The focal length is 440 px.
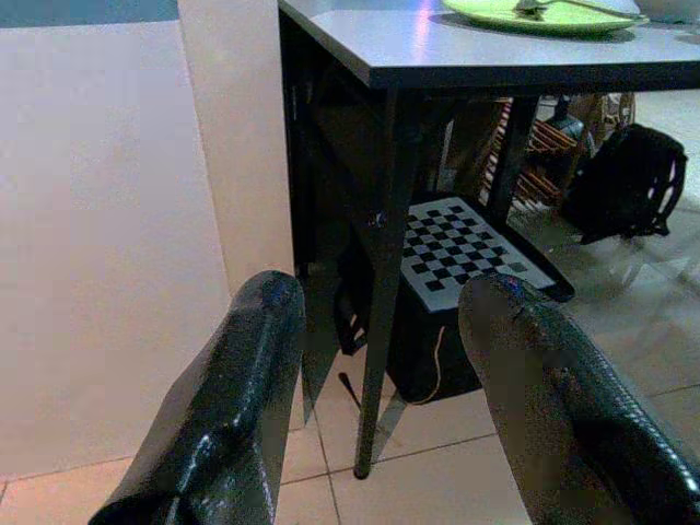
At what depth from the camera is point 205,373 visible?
0.214 feet

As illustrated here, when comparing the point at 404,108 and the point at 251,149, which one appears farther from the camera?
the point at 251,149

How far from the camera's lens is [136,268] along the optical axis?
58.7 cm

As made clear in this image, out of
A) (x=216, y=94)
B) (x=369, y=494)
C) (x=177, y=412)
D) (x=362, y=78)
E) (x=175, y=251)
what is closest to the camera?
(x=177, y=412)

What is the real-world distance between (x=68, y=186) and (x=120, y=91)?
13.1 centimetres

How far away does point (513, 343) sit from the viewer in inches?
3.09

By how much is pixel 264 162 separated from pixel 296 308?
0.463 metres

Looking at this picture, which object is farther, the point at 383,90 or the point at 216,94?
the point at 216,94

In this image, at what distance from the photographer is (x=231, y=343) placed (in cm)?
7.1

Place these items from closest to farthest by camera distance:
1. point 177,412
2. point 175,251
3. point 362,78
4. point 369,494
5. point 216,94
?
point 177,412 < point 362,78 < point 216,94 < point 175,251 < point 369,494

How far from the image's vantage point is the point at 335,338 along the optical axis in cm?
108.0

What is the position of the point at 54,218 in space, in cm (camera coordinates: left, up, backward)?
(34.8, 4.7, -52.0)

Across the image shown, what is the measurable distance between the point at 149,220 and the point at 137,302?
0.137 m

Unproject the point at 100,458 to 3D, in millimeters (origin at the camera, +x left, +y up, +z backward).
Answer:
(462, -371, -817)

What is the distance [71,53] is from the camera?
16.79 inches

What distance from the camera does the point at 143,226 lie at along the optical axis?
0.554 metres

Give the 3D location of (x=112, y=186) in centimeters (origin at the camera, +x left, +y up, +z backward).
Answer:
(27.7, 8.3, -51.4)

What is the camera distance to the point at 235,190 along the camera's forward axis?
0.546 meters

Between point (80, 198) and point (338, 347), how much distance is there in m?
0.675

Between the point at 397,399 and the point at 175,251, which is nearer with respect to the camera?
the point at 175,251

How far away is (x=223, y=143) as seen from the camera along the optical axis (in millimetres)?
507

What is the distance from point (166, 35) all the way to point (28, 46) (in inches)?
4.86

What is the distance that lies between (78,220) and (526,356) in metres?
0.579
